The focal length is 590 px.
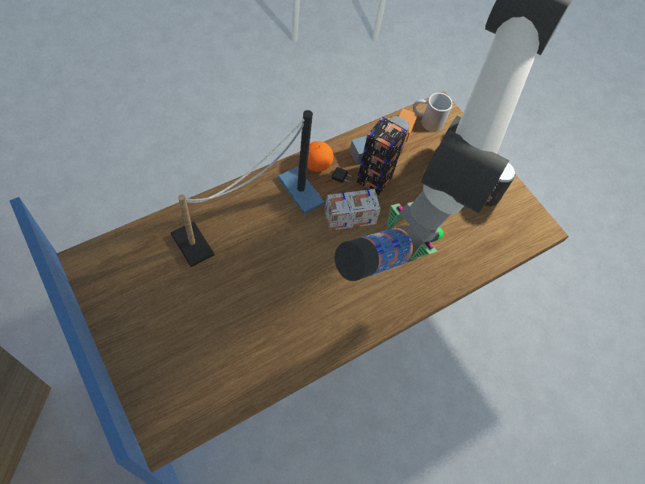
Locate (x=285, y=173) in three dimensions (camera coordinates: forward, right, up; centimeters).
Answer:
(155.7, -9.9, 18.2)

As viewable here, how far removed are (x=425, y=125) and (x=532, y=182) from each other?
3.228 ft

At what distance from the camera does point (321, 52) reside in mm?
2724

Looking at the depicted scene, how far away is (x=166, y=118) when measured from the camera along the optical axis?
2467mm

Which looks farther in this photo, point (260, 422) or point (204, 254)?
point (260, 422)

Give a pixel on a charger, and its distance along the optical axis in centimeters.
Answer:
(340, 175), 156.7 centimeters

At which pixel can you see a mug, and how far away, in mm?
[432, 115], 1633 mm

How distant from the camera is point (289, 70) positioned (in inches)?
104.43

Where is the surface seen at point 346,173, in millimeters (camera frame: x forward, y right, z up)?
(1573, 63, 184)

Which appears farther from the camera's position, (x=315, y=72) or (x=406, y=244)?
(x=315, y=72)

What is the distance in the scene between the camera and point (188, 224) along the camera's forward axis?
1.348 meters

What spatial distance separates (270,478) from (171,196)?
1.103 m

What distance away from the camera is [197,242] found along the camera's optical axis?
1.438 metres

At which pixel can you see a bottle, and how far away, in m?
[377,252], 1.104 m

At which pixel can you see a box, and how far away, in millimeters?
(380, 155), 1434 millimeters

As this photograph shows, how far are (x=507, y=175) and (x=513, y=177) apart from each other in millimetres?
15

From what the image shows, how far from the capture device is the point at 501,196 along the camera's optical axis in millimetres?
1543

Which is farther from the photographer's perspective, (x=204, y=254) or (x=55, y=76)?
(x=55, y=76)

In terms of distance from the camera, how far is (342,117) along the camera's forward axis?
8.361 ft

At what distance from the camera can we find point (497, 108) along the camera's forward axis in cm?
104.8

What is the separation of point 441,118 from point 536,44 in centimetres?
55.4
